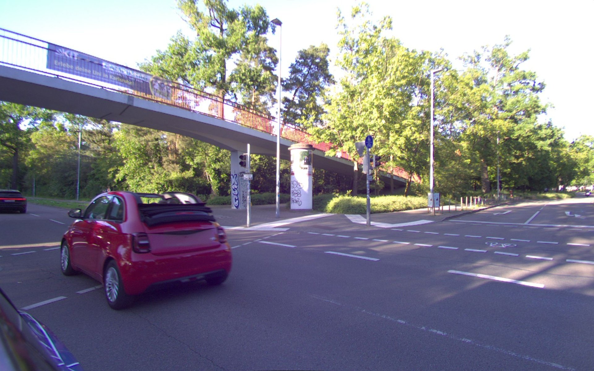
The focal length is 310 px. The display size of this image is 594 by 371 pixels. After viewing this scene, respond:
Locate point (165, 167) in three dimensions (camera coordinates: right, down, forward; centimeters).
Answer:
(-1206, -155, 2935)

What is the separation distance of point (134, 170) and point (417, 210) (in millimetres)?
25165

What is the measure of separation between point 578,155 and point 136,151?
235ft

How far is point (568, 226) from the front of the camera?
1267 centimetres

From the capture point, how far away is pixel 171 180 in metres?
27.5

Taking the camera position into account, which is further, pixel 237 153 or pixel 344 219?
pixel 237 153

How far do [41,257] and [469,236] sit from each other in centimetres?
1234

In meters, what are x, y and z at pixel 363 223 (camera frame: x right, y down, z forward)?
(3.34, 1.77, 14.55)

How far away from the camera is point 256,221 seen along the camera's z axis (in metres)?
15.1

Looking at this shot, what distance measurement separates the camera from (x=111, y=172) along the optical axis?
99.6ft

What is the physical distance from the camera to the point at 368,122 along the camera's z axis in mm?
19467

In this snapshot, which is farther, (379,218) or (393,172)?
(393,172)

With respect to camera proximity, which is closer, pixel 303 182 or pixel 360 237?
pixel 360 237

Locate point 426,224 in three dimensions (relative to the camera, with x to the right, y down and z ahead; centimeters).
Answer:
(625, 183, 1434)

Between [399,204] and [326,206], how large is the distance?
5.46 metres

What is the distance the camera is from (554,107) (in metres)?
41.0

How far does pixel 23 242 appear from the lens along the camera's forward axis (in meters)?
8.86

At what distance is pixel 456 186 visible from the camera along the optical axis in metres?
32.7

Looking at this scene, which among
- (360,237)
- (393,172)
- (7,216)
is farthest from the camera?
(393,172)

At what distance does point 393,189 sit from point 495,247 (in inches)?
977

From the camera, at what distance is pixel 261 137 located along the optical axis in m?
20.0

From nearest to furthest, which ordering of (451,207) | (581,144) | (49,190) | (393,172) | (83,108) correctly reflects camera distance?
(83,108) < (451,207) < (393,172) < (49,190) < (581,144)

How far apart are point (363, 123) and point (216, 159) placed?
15.1 meters
